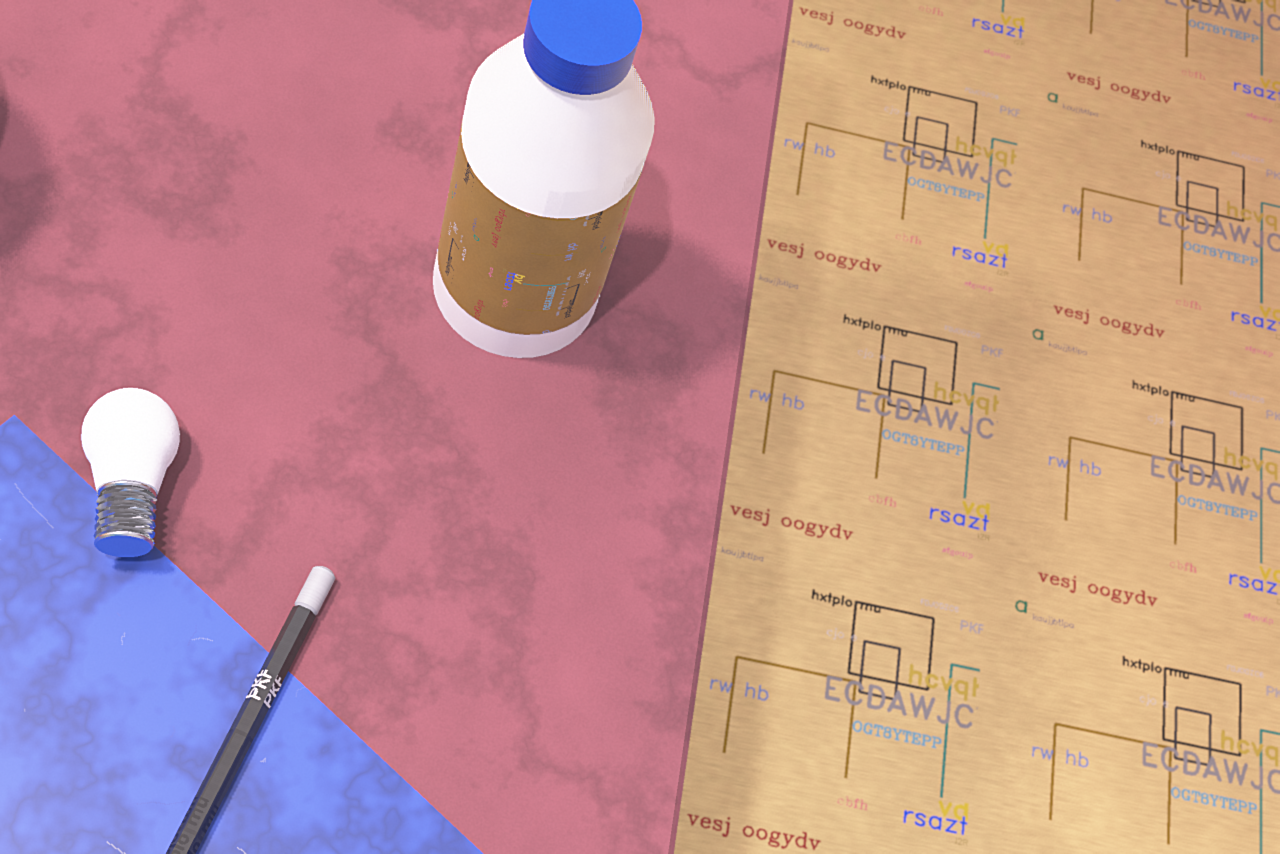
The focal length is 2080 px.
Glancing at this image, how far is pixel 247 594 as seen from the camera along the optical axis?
603 mm

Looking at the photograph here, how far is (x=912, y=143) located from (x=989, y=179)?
6.8cm

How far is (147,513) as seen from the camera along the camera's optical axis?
23.21 inches

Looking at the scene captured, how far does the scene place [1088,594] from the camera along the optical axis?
59.78 inches

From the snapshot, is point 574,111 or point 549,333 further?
point 549,333

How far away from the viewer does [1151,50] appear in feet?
5.80

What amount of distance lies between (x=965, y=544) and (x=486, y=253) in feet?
3.15

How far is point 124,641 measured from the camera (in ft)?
1.93

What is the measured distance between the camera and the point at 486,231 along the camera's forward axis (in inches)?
23.62

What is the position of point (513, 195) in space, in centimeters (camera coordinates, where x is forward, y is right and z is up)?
(57.8, -3.5, 6.4)

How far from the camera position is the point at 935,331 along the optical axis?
62.90 inches

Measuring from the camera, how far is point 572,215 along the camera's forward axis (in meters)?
0.58

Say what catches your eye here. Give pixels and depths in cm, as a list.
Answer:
- bulb [128, 466]: 58.9 cm

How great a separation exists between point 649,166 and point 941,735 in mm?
833

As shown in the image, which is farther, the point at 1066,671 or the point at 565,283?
the point at 1066,671

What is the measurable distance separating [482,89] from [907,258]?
3.545 feet

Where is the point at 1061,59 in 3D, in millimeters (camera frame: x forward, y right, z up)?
(1746, 354, 308)

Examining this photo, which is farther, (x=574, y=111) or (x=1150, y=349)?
(x=1150, y=349)
